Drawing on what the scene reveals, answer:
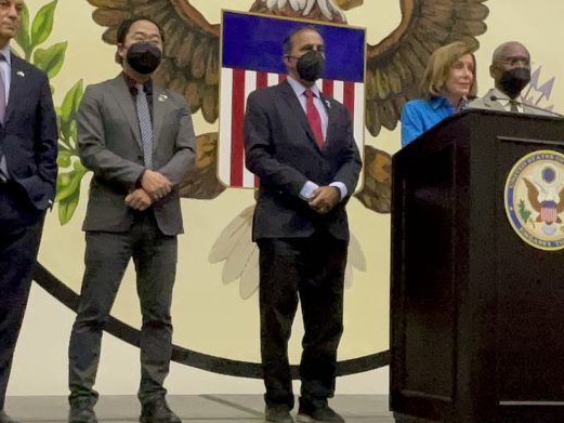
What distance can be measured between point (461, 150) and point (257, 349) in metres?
2.28

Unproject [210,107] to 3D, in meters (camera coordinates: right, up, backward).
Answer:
(-0.35, 0.51, -4.79)

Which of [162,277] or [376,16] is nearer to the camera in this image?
[162,277]

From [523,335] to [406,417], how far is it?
21.4 inches

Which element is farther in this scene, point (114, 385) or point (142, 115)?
point (114, 385)

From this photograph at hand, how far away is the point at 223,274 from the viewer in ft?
15.8

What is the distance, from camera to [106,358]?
15.1ft

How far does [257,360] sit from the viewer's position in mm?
4820

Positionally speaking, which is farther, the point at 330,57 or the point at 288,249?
the point at 330,57

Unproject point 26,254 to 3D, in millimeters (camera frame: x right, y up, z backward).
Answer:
(-833, -141, -3152)

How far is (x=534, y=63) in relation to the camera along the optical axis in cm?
552

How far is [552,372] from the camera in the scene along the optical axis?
2828mm

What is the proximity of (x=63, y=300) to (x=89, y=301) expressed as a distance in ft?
4.32

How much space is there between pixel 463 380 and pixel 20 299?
4.75 ft

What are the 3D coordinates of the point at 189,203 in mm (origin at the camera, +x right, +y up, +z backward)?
(-453, 37, -4765)

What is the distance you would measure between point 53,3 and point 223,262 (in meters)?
1.49

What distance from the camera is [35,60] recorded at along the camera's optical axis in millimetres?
4555

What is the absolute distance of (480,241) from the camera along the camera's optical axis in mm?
2776

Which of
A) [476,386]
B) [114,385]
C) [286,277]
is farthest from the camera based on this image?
[114,385]

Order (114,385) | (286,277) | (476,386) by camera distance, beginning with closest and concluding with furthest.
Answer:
(476,386) → (286,277) → (114,385)

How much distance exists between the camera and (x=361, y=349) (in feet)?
16.6

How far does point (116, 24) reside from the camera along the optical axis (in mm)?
4711

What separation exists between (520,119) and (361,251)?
2298 millimetres
